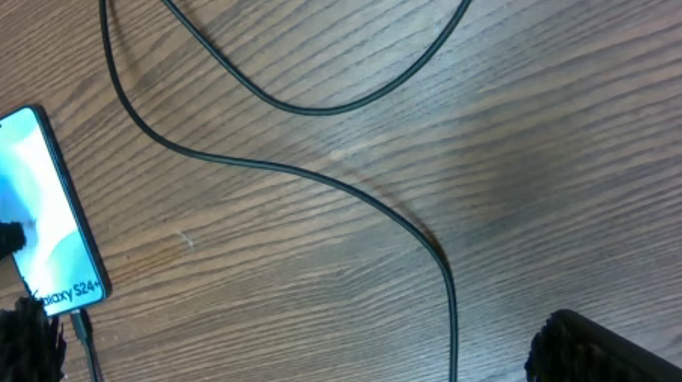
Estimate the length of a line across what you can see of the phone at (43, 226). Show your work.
Real size ≈ 15.7 cm
Endpoints: (3, 117), (75, 309)
Apparent size = √((75 - 3)² + (309 - 117)²) = 205 px
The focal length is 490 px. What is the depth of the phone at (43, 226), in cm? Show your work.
Distance = focal length × real size / apparent size = 490 × 15.7 / 205 = 37.5 cm
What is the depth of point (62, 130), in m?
0.37
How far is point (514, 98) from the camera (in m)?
0.28
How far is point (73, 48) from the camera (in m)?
0.36
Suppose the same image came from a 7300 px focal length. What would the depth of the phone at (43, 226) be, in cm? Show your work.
Distance = focal length × real size / apparent size = 7300 × 15.7 / 205 = 559.1 cm
